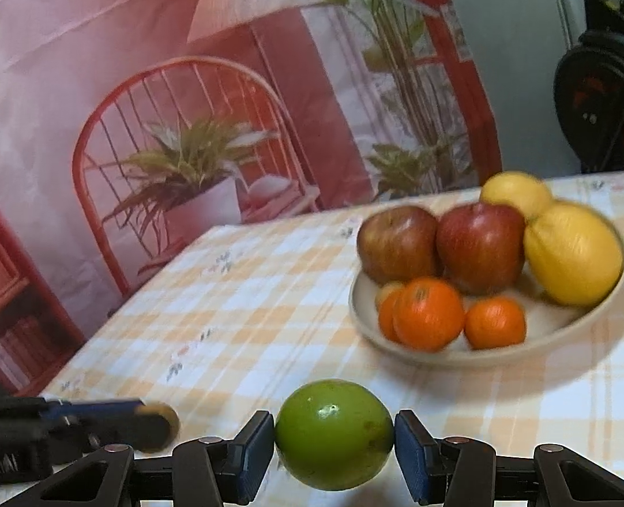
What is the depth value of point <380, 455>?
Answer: around 12.9 cm
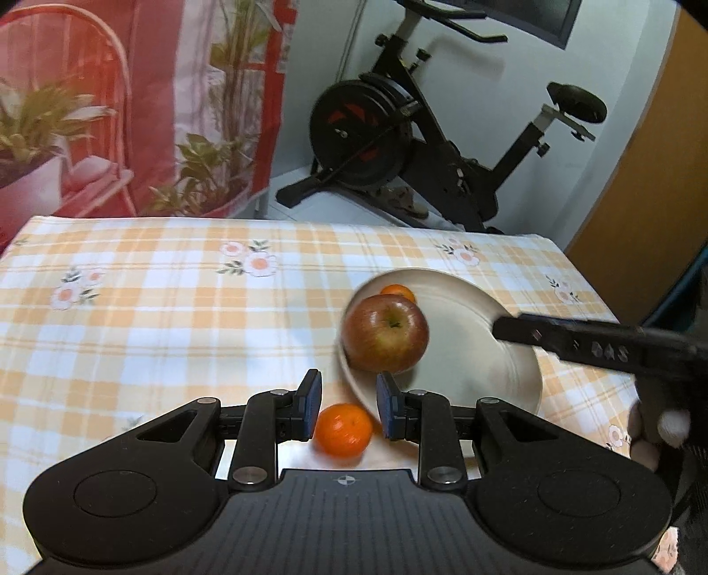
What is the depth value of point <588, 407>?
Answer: around 28.6 cm
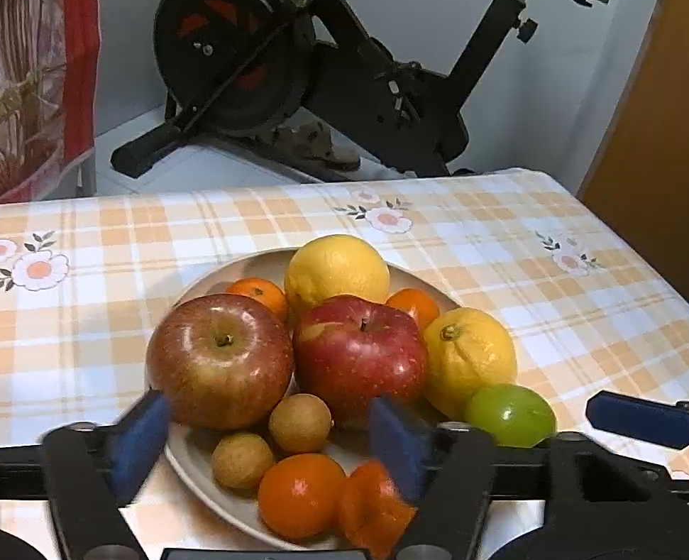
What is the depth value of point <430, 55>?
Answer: around 131.2 cm
